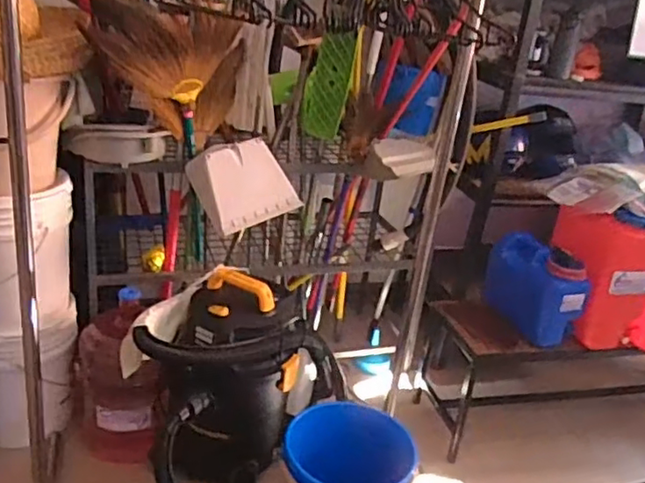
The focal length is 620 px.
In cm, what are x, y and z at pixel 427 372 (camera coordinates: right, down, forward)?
(35.6, 44.2, 210.2)

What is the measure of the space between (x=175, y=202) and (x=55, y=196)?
13.89 inches

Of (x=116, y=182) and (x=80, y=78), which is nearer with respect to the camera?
(x=80, y=78)

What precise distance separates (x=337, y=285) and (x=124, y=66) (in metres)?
1.136

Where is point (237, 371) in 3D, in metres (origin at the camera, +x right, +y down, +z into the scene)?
(-0.210, 0.320, 1.535)

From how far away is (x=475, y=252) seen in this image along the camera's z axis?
7.325 feet

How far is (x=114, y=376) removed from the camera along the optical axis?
1.671 m

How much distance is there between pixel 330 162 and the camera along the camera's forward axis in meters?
1.952

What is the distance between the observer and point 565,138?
2.364 m

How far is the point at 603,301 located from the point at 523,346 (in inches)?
10.75

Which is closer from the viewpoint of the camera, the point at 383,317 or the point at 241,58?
the point at 241,58

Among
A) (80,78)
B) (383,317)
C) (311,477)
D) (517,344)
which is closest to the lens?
(311,477)

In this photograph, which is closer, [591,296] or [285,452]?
[285,452]

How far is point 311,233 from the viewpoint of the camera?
2103 mm

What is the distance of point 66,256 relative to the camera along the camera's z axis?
166.2 cm

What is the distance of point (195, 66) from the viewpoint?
5.176 feet

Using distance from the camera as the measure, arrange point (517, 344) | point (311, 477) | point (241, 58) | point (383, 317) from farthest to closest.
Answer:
point (383, 317), point (517, 344), point (241, 58), point (311, 477)

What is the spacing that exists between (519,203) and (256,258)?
3.031 feet

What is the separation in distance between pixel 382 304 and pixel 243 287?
0.935 meters

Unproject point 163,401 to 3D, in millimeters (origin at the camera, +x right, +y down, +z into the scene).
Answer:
(-431, 436, 1690)

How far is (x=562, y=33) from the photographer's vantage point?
208.4cm

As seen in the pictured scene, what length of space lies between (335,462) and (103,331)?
70.2 centimetres

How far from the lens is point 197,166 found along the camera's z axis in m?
1.604
